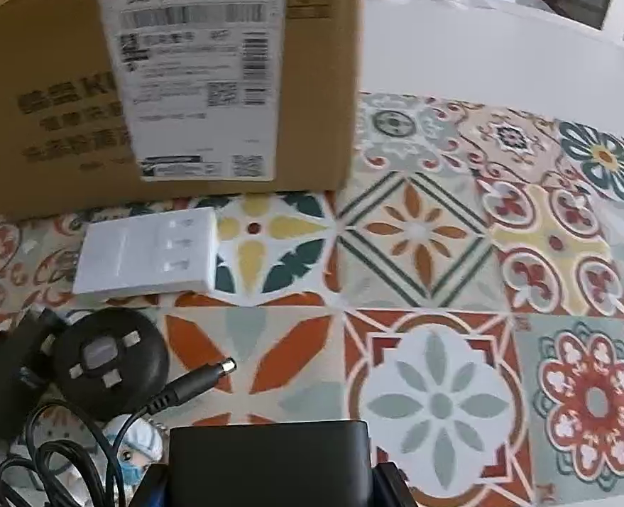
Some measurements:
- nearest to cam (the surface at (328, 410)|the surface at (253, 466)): the surface at (253, 466)
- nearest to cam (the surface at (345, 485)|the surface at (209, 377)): the surface at (345, 485)
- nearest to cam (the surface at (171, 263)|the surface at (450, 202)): the surface at (171, 263)
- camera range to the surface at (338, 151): 23.2 cm
